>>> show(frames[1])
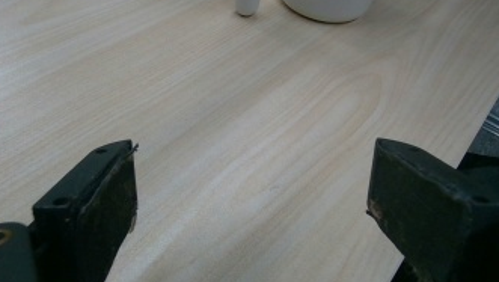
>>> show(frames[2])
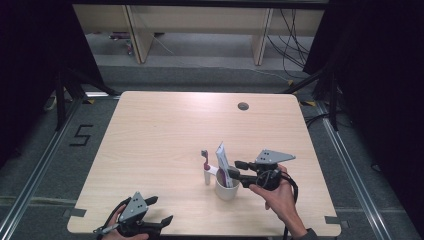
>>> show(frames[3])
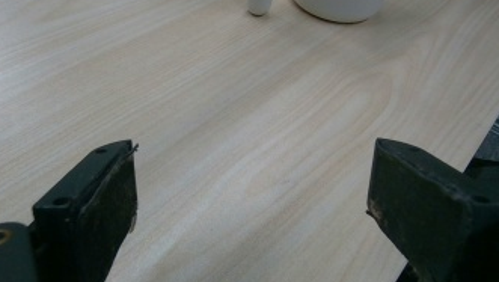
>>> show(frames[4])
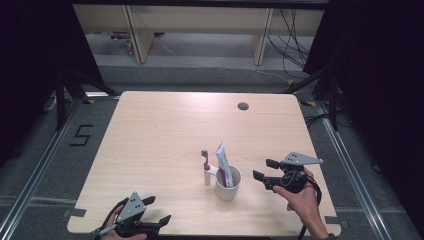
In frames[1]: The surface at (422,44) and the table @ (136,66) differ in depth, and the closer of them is the table @ (136,66).
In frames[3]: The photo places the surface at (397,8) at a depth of 27 cm.
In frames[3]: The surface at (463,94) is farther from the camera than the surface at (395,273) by 8 cm.
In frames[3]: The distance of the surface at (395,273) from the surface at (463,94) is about 13 cm.
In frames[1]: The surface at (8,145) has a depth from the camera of 14 cm.
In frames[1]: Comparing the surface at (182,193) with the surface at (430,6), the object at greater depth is the surface at (430,6).
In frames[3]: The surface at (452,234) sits 7 cm from the camera.
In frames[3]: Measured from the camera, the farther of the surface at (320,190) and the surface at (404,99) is the surface at (404,99).
